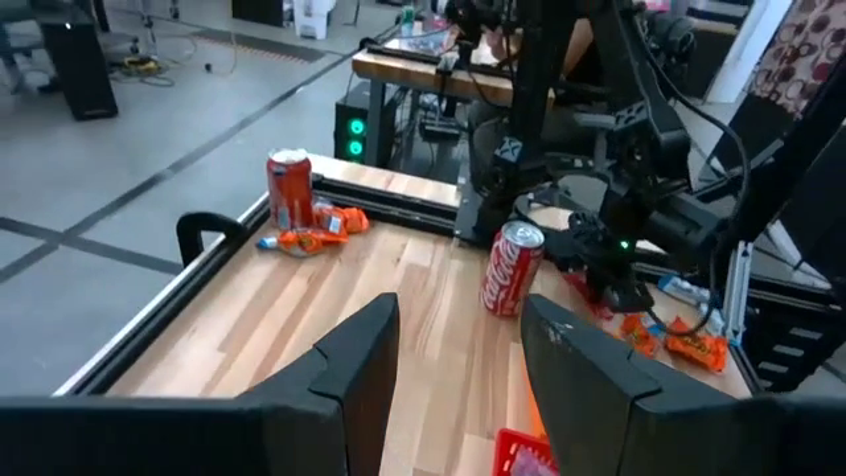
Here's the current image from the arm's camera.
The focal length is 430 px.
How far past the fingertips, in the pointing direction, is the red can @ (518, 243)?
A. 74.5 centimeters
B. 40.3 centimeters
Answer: B.
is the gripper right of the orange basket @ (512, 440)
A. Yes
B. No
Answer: B.
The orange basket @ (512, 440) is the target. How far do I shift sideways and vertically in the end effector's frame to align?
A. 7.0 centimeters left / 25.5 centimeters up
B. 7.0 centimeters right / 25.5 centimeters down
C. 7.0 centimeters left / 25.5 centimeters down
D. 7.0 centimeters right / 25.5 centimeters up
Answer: B.
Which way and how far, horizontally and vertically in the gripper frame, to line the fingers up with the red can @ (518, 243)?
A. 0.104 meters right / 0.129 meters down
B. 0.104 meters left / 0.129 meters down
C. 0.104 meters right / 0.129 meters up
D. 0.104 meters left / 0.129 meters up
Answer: A.
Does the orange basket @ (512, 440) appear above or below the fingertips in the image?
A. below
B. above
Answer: A.
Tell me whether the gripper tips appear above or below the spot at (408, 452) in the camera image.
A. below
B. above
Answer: B.
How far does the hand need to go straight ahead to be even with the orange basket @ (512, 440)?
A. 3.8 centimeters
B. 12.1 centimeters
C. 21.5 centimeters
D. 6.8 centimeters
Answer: C.
